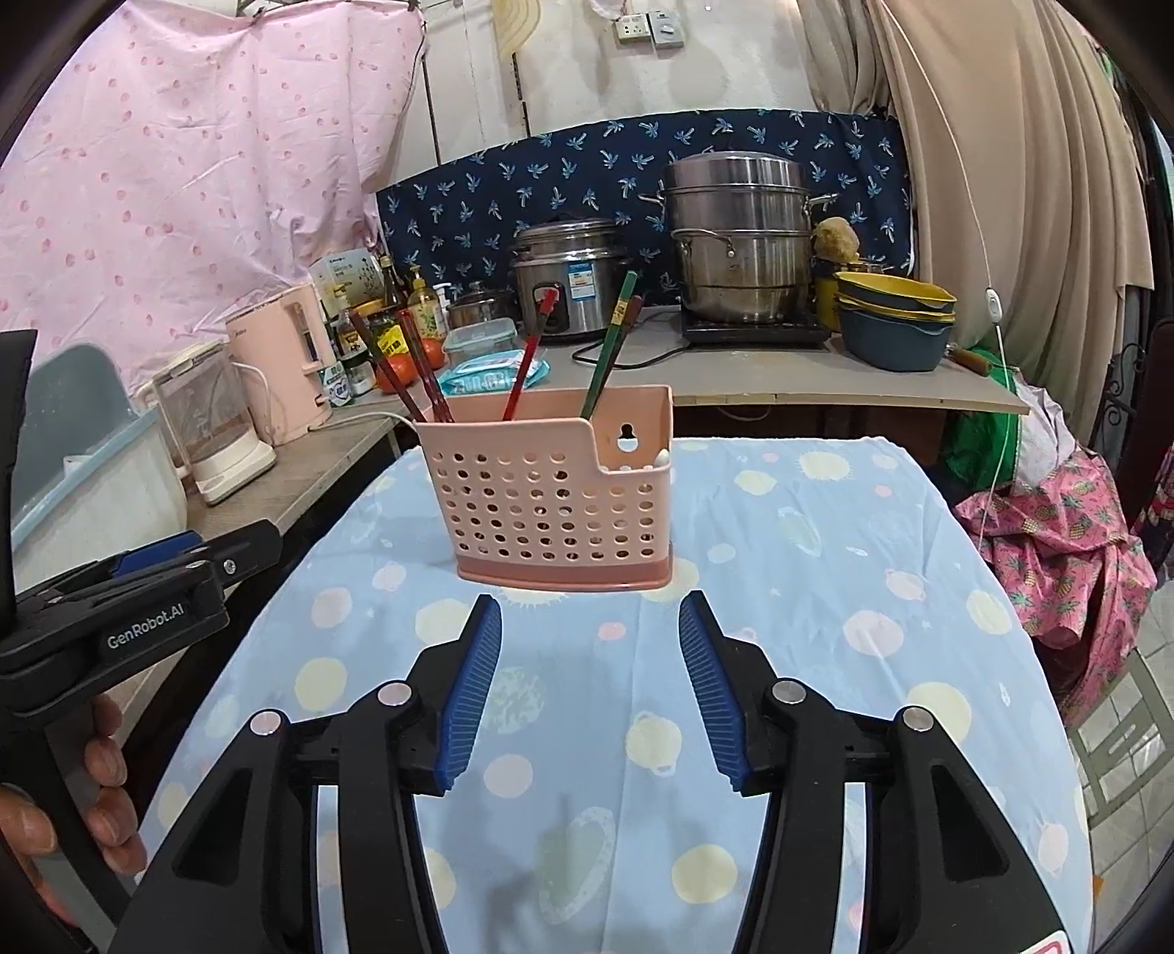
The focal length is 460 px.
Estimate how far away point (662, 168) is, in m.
0.894
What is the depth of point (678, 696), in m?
0.266
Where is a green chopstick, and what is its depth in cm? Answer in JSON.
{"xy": [629, 279], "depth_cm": 28.6}
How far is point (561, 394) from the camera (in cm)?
34.7
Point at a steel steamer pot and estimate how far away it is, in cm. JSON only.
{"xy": [739, 210], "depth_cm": 63.1}
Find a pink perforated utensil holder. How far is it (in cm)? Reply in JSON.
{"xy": [540, 508], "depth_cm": 33.3}
